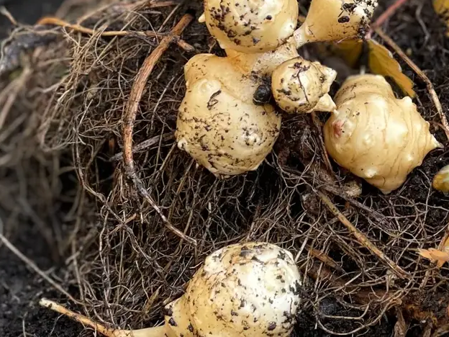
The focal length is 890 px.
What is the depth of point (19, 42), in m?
0.445
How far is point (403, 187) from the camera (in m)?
0.385
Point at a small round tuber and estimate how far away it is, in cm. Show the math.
Pixel: (224, 118)
Edges: (197, 55), (247, 170)
Size in pixels = √((247 - 197)² + (170 - 55)²) = 125 px
Physical size ≈ 5.0 cm
Distance from the camera = focal length · physical size / size in pixels = 890 · 5.0 / 125 = 35.6 cm
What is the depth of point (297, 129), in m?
0.381
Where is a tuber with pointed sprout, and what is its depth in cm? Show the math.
Pixel: (377, 132)
Edges: (342, 86), (406, 178)
Size in pixels = √((406 - 342)² + (178 - 86)²) = 112 px
Physical size ≈ 4.6 cm
Distance from the camera = focal length · physical size / size in pixels = 890 · 4.6 / 112 = 36.6 cm
